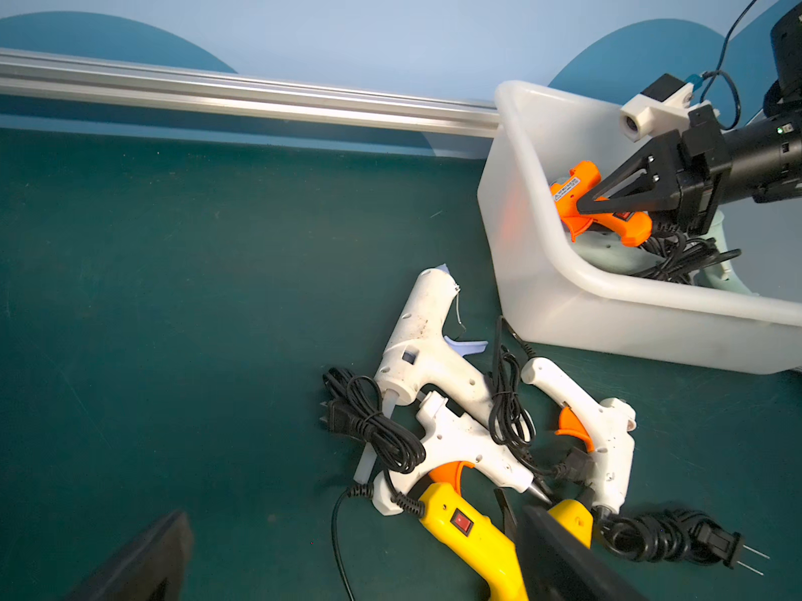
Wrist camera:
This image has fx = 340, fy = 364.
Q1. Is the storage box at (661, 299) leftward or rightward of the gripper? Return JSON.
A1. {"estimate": "right"}

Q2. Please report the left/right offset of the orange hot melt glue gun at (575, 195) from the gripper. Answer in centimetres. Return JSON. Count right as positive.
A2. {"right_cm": 23.2}

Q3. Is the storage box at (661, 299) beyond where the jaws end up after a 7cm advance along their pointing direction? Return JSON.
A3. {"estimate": true}

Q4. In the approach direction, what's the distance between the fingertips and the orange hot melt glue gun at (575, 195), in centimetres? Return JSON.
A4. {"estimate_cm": 31.0}

